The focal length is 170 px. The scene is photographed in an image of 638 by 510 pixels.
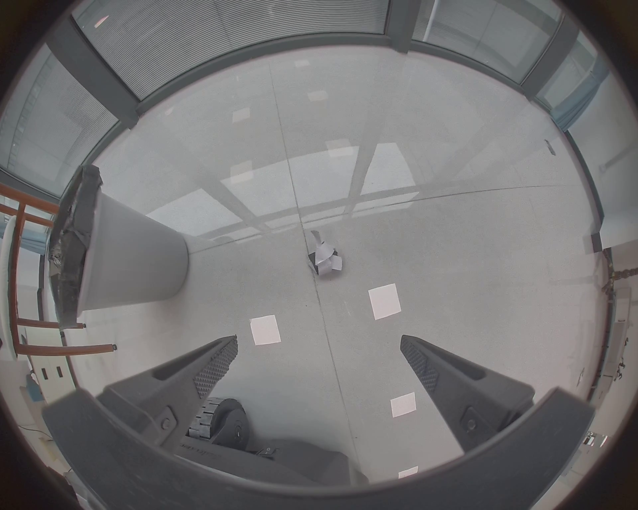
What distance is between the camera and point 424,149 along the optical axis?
36.9 centimetres

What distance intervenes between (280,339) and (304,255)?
0.173m

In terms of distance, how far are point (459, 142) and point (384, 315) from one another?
1.825ft

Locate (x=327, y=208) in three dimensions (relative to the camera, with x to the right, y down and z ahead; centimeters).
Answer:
(2.0, -9.7, 35.3)

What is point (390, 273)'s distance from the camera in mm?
326

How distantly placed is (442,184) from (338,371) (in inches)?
19.31

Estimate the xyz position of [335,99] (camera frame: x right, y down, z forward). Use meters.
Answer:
(0.053, -0.472, 0.410)

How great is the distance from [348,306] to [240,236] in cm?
26.7

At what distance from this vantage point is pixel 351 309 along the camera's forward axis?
1.045 feet

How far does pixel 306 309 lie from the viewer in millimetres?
322

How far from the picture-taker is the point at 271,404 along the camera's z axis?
0.290 m

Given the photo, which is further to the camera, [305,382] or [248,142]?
[248,142]

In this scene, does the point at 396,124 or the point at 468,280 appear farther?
the point at 396,124

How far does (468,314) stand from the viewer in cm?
30.1

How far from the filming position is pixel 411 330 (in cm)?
30.5

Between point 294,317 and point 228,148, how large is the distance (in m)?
0.467

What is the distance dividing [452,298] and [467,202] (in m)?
0.247

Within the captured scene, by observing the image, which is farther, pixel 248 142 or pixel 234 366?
pixel 248 142

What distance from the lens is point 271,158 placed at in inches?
14.99

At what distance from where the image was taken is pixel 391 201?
34.9cm

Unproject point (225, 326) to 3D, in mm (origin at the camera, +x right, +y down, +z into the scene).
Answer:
(-198, 154, 322)
